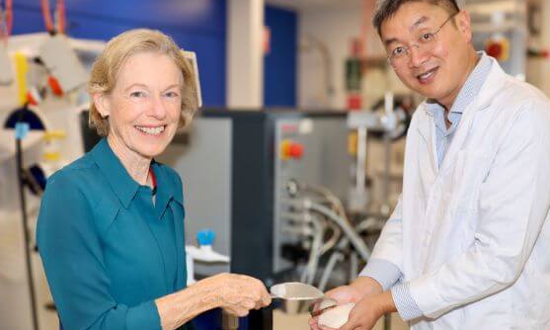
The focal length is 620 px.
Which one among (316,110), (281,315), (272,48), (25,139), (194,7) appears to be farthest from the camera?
(272,48)

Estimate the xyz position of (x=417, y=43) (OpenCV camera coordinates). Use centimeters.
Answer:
(29, -25, 129)

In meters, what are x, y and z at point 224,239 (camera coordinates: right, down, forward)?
(-0.16, 0.23, 1.91)

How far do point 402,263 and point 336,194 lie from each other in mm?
1163

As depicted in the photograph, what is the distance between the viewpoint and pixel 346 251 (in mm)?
2352

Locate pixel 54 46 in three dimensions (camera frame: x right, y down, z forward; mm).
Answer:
(-942, -504, 2667)

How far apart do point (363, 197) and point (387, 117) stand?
1.14ft

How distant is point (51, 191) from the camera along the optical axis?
3.40 ft

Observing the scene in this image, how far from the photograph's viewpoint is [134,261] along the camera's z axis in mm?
1085

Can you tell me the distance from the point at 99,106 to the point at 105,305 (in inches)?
15.1

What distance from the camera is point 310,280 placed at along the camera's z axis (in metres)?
2.22

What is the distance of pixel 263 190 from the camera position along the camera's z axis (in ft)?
6.61

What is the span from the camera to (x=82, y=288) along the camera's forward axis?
3.28ft

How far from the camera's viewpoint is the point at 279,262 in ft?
7.06

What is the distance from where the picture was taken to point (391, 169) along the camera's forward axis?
10.3 ft

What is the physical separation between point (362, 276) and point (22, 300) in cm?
247

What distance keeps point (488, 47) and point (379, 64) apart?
2484 millimetres

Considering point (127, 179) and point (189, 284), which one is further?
point (189, 284)

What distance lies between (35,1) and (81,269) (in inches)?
158

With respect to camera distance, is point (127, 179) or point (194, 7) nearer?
point (127, 179)

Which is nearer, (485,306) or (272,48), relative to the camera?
(485,306)

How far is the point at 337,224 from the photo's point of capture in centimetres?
239

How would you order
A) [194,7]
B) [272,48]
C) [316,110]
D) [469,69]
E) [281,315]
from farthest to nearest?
[272,48]
[194,7]
[316,110]
[281,315]
[469,69]
